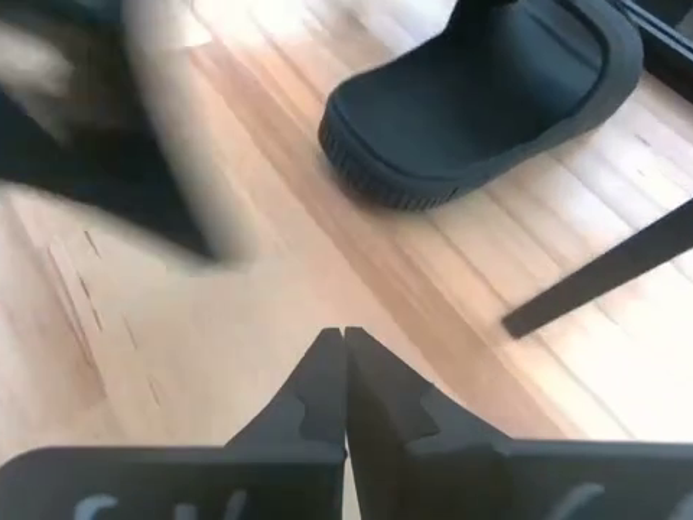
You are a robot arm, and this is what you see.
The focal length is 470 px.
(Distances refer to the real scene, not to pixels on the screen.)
Point column 156, row 234 and point column 689, row 343 are 0.236 m apart.
Straight-line distance, point column 58, row 136 to point column 549, row 335: 0.200 m.
Of point column 260, row 211 and point column 334, row 347, the one farther from the camera is point column 260, row 211.
The camera sees point column 126, row 338 at a depth of 0.171 m.
Comparing point column 156, row 234 and point column 689, row 343, the smaller distance from the camera belongs to point column 156, row 234.
Checking point column 58, row 136 against point column 549, row 335, the farther from the camera turns out to be point column 549, row 335.
The vector from point column 126, row 338 to point column 260, row 211 has a length of 0.081 m.
